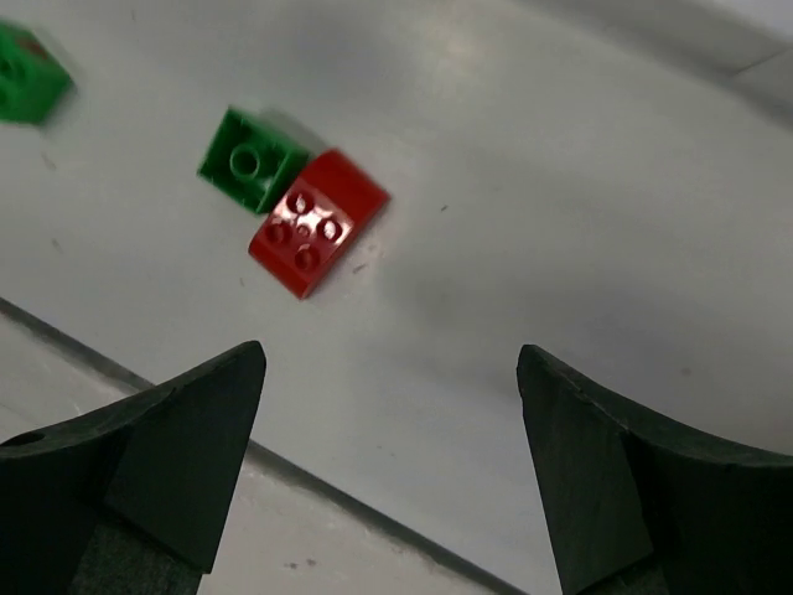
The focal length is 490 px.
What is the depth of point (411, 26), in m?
0.20
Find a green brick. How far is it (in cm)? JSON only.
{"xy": [254, 161], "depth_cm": 20.8}
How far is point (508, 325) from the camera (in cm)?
21.9
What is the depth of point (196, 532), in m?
0.10
